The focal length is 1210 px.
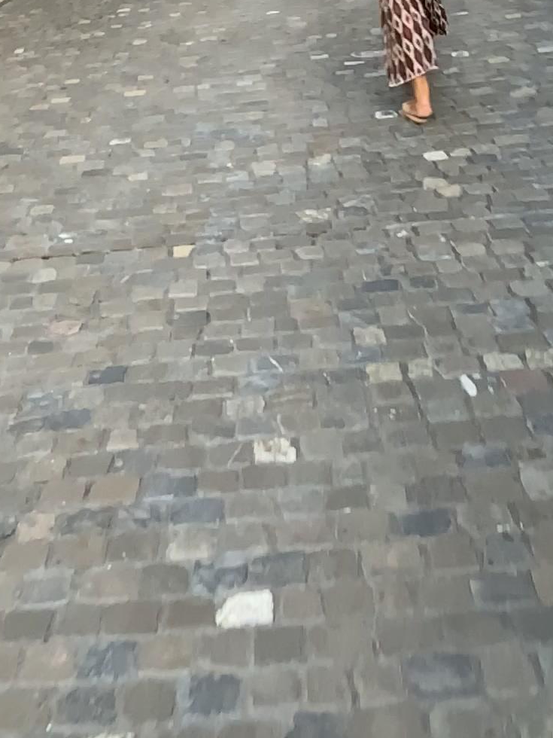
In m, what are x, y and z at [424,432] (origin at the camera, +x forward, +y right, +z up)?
(2.57, 0.31, -0.13)

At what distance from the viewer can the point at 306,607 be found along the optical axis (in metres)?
2.09

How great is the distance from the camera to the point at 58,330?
10.3ft

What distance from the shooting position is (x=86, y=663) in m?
1.99

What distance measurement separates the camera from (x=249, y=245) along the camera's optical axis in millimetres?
3592

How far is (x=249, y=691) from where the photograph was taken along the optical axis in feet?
6.29

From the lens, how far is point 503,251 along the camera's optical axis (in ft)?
11.1

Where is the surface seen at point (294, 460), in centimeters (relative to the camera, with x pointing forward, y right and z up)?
(251, 4, -19)

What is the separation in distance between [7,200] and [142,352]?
142cm

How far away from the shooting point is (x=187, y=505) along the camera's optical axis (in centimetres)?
239

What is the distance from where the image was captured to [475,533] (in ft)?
7.35

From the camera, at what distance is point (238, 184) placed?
13.5ft

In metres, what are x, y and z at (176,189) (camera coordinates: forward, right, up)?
(4.13, -0.35, 0.62)
